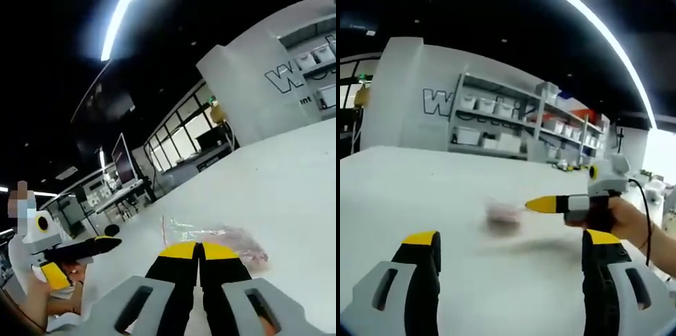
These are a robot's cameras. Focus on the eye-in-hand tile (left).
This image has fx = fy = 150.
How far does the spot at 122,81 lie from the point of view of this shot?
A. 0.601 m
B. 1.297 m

A

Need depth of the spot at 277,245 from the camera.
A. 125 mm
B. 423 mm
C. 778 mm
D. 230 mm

A

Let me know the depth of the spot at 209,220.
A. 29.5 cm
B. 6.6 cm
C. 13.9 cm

A

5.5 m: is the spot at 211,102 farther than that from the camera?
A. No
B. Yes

A

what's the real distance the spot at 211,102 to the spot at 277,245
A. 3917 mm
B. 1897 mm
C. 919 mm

A

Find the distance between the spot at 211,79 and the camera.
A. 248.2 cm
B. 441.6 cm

A

